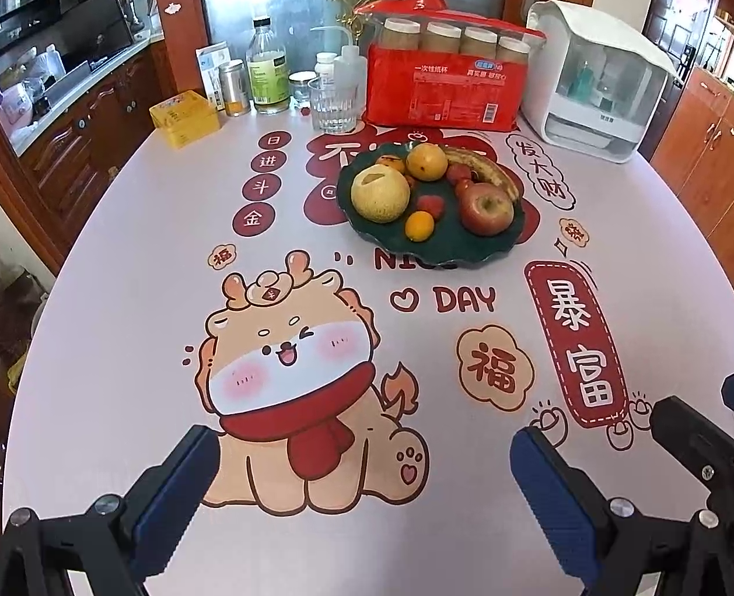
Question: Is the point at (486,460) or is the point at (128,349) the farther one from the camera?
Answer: The point at (128,349)

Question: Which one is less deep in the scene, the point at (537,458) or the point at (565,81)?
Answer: The point at (537,458)

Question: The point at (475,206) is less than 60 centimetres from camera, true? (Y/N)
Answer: Y

